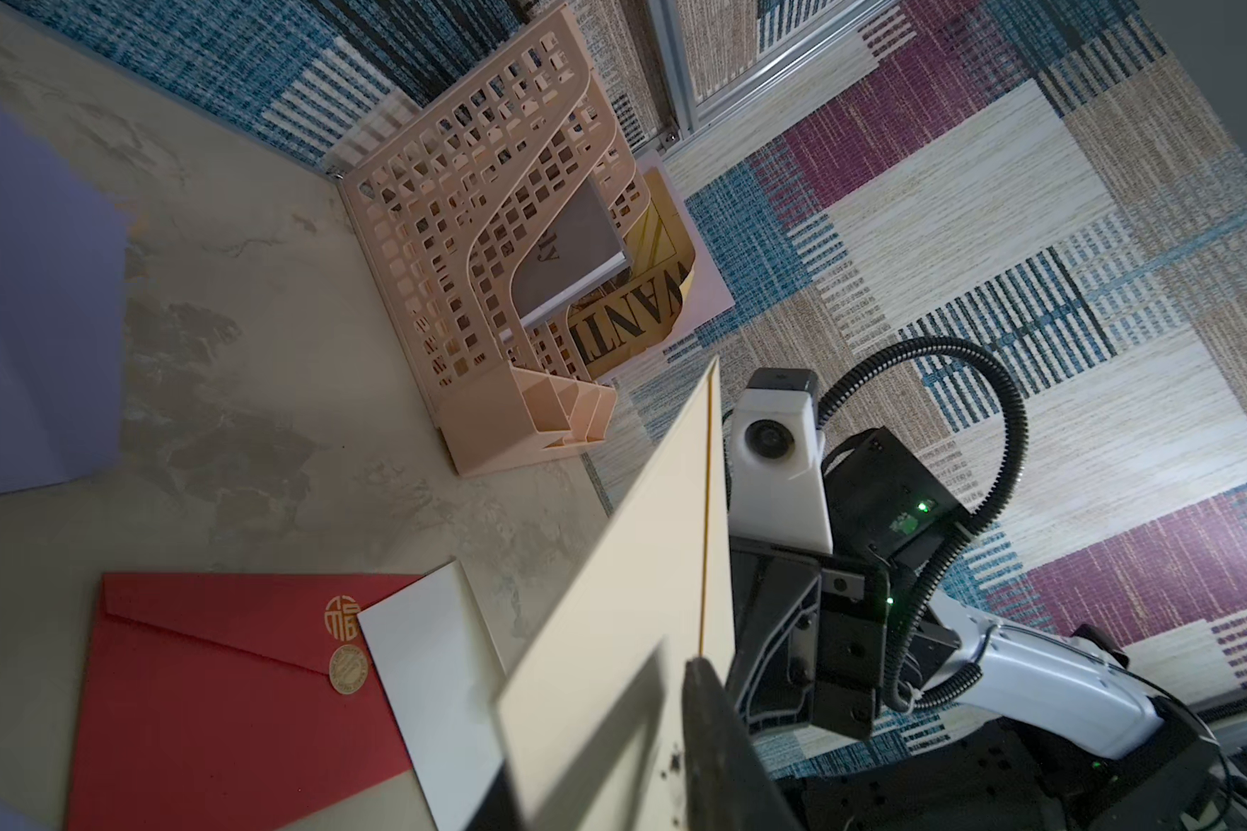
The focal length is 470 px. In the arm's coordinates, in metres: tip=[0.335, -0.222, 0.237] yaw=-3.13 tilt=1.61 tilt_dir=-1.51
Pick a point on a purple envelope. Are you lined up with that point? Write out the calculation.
Purple envelope: pixel (80, 225)
Spot straight below the gripper: (636, 679)
Gap right in the image ≈ -0.209 m
Gap up in the image ≈ 0.174 m
Image right, in the arm's axes = (cos(yaw), sin(yaw)) = (cos(-3.13), sin(-3.13)) = (-1.000, -0.012)
Image up, in the arm's axes = (-sin(yaw), cos(yaw)) = (0.012, -1.000)
Move = gap right × image right + gap up × image up = -0.209 × (-1.000, -0.012) + 0.174 × (0.012, -1.000) = (0.211, -0.171) m
New position = tip + move = (0.335, -0.222) + (0.211, -0.171) = (0.546, -0.393) m
Length of the move = √(0.211² + (-0.171)²) = 0.272 m
Lined up (within 0.02 m)? 0.272 ≥ 0.02, so no
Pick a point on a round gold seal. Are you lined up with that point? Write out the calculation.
Round gold seal: pixel (349, 667)
Spot straight below the gripper: (636, 679)
Gap right in the image ≈ 0.030 m, after correcting for the viewing angle (in raw pixels, the point is left of the landing spot)
Gap up in the image ≈ 0.128 m
Image right, in the arm's axes = (cos(yaw), sin(yaw)) = (cos(-3.13), sin(-3.13)) = (-1.000, -0.012)
Image up, in the arm's axes = (-sin(yaw), cos(yaw)) = (0.012, -1.000)
Move = gap right × image right + gap up × image up = 0.030 × (-1.000, -0.012) + 0.128 × (0.012, -1.000) = (-0.028, -0.128) m
New position = tip + move = (0.335, -0.222) + (-0.028, -0.128) = (0.307, -0.350) m
Length of the move = √((-0.028)² + (-0.128)²) = 0.131 m
Lined up (within 0.02 m)? 0.131 ≥ 0.02, so no
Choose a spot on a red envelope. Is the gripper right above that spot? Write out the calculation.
Red envelope: pixel (226, 744)
Spot straight below the gripper: (636, 679)
Gap right in the image ≈ 0.002 m
Gap up in the image ≈ 0.070 m, after correcting for the viewing angle (in raw pixels, the point is below the landing spot)
Image right, in the arm's axes = (cos(yaw), sin(yaw)) = (cos(-3.13), sin(-3.13)) = (-1.000, -0.012)
Image up, in the arm's axes = (-sin(yaw), cos(yaw)) = (0.012, -1.000)
Move = gap right × image right + gap up × image up = 0.002 × (-1.000, -0.012) + 0.070 × (0.012, -1.000) = (-0.001, -0.070) m
New position = tip + move = (0.335, -0.222) + (-0.001, -0.070) = (0.334, -0.292) m
Length of the move = √((-0.001)² + (-0.070)²) = 0.070 m
Lined up (within 0.02 m)? 0.070 ≥ 0.02, so no
